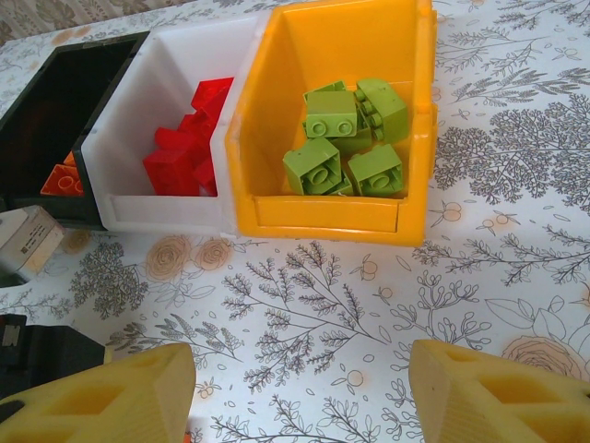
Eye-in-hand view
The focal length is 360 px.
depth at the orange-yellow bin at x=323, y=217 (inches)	9
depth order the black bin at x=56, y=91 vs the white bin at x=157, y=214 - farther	black bin
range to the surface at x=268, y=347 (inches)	9
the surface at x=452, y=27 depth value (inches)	13
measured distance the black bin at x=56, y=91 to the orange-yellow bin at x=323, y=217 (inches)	12
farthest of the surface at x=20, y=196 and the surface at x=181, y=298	surface at x=20, y=196
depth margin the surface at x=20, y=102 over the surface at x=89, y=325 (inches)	2
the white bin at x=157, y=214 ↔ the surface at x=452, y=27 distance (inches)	12
